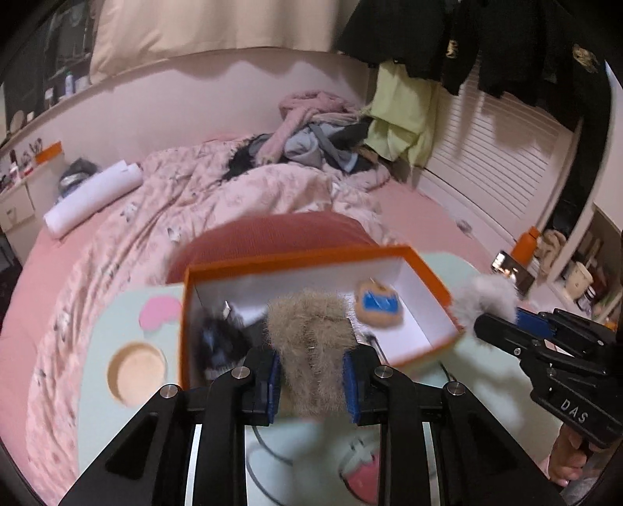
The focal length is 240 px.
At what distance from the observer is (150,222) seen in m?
0.602

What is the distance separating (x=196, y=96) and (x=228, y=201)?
908 millimetres

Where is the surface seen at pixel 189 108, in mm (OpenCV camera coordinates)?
(-643, -794, 953)

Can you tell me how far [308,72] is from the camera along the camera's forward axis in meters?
1.035

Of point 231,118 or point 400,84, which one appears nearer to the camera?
point 400,84

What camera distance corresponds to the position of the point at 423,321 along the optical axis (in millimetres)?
251

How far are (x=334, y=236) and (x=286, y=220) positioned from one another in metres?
0.083

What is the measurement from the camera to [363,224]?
0.562 m

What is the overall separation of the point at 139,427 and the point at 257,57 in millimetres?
1419

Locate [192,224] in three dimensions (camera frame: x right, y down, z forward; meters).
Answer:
(-0.312, -0.091, 0.563)

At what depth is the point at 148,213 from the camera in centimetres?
61.4

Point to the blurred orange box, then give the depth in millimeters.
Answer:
(424, 268), 249 millimeters

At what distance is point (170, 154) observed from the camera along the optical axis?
3.003 ft

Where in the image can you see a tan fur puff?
(311, 346)

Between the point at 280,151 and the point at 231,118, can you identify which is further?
the point at 231,118

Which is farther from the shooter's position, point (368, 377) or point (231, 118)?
point (231, 118)

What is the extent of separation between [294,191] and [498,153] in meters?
0.761

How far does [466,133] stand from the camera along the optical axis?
72.1 cm

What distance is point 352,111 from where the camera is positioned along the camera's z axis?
112.5cm
